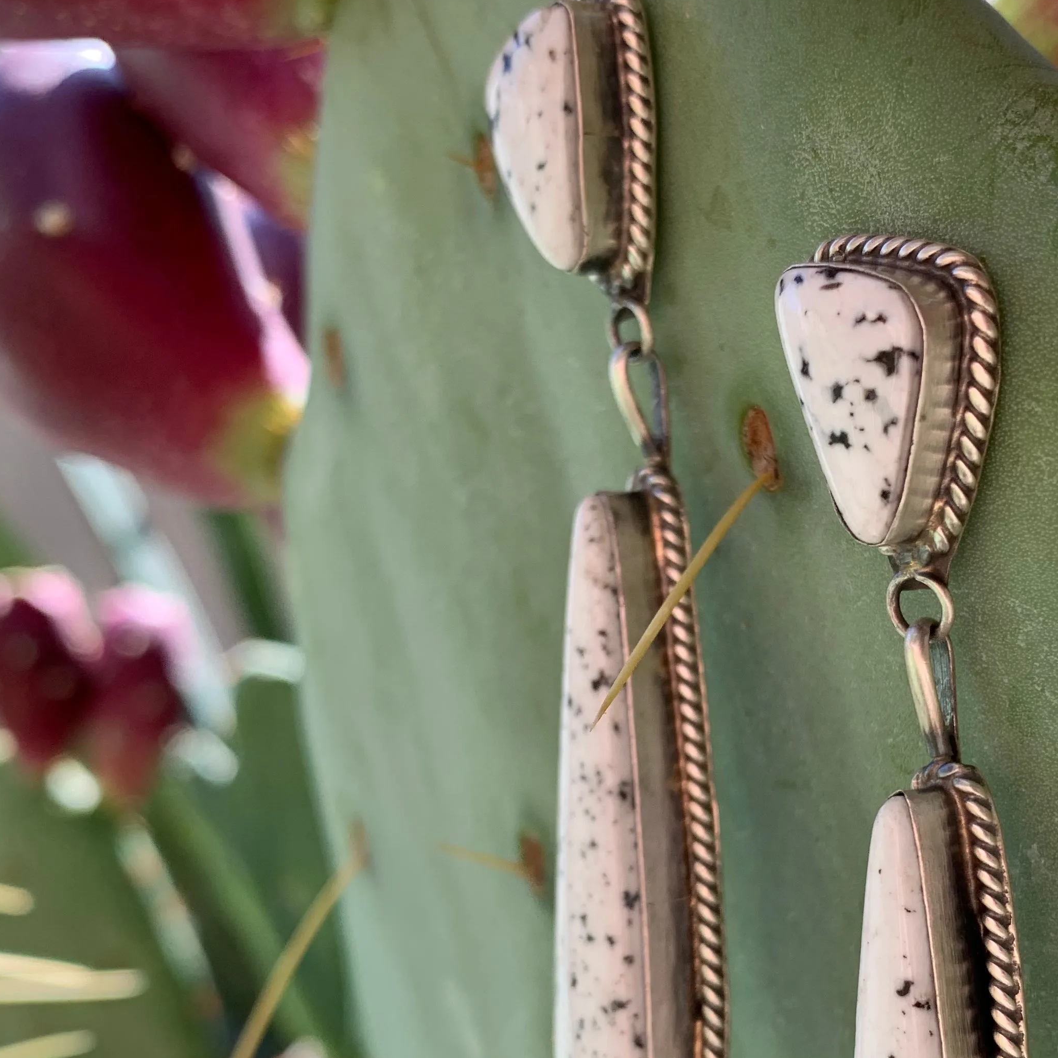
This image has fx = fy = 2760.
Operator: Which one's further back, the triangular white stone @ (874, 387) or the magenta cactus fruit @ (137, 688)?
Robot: magenta cactus fruit
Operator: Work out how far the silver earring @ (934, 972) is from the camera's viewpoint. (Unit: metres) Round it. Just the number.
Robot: 0.14
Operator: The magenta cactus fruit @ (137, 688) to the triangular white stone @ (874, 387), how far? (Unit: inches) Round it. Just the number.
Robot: 10
